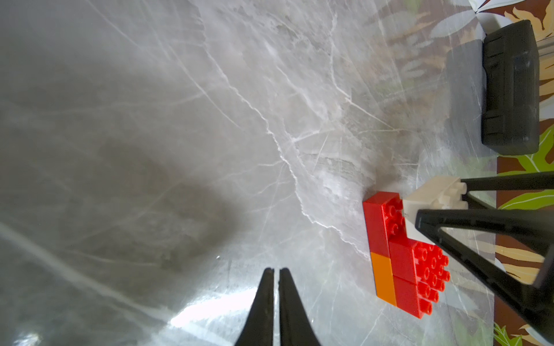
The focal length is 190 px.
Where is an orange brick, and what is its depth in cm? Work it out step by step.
Pixel: (379, 261)
Opposite edges: (380, 254), (387, 301)
Apparent span = sqrt((387 - 380)**2 + (301 - 254)**2) = 48 px
Actual span ~ 4.8 cm
Distance = focal length * actual span / apparent span = 190 * 4.8 / 48 = 19.0 cm
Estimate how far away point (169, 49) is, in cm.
9.8
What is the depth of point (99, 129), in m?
0.08
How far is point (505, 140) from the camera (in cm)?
39.4
